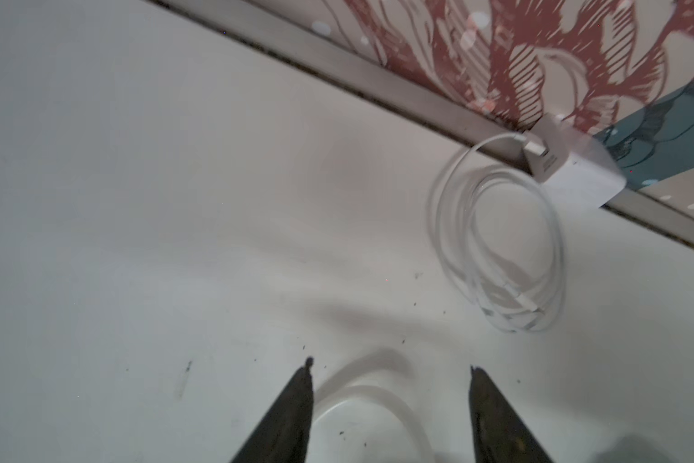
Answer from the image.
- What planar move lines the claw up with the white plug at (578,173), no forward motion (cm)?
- You'd go 12.2 cm to the right and 1.7 cm up.
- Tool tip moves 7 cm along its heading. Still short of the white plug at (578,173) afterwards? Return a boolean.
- true
